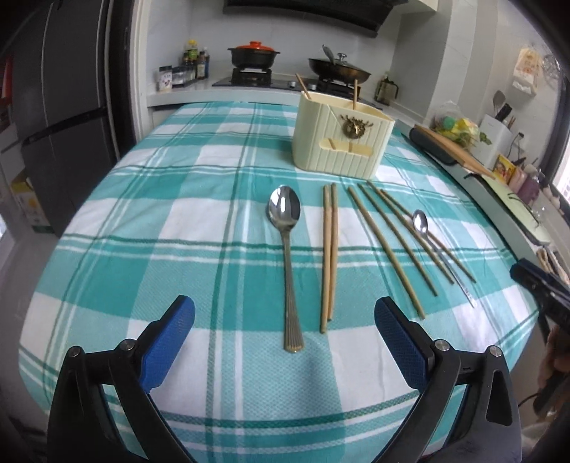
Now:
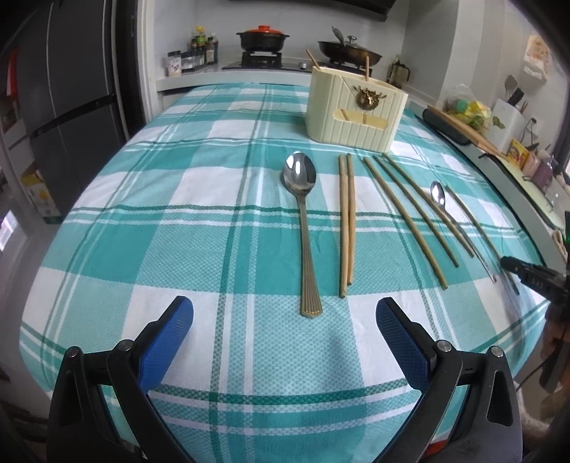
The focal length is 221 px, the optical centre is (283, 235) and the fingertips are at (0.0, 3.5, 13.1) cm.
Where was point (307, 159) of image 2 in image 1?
[292, 193]
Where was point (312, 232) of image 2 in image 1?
[295, 269]
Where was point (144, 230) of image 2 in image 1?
[136, 264]
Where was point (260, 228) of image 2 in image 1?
[247, 265]
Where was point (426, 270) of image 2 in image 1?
[404, 302]
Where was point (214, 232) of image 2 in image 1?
[203, 269]
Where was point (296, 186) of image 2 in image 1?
[281, 222]
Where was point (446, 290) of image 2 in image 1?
[424, 320]
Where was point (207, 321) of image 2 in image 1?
[200, 355]
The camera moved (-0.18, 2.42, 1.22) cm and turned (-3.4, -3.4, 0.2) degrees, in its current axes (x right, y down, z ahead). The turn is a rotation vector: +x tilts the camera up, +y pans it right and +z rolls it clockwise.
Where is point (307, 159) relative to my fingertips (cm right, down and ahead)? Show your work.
Same point in image 1: (292, 193)
Lens distortion: too large to triangulate
Depth: about 25.9 cm
Right of the camera: about 3.0 cm
Down from the camera: about -9.4 cm
Offset = (right, down, depth) - fingertips = (3.0, -9.4, 25.9) - (0.0, 3.5, 13.1) = (3.0, -12.9, 12.8) cm
Would closing now pinch that exact spot? no
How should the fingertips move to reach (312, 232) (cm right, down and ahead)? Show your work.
Same point in image 1: (295, 269)
Lens distortion: small
Without the rotation = (295, 269) rotated by (3.4, 3.4, -0.2) degrees = (308, 256)
Shift in y = 256 - 232 = 24 px
Pixels from centre = 256 - 235 = 21 px
Depth = (focal length * move down - pixels from centre * move ahead) / shift = (221 * 2.42 - 21 * 1.22) / 24 = (534.82 - 25.62) / 24 = 509.2 / 24 = 21.2 cm
Right of the camera = (x - centre x) * depth / focal length = (312 - 283) * 21.2 / 221 = 2.8 cm
Down from the camera = (y - centre y) * depth / focal length = (232 - 235) * 21.2 / 221 = -0.3 cm
Offset = (right, down, depth) - fingertips = (2.8, -0.3, 21.2) - (0.0, 3.5, 13.1) = (2.8, -3.8, 8.1) cm
Would closing now pinch that exact spot? no
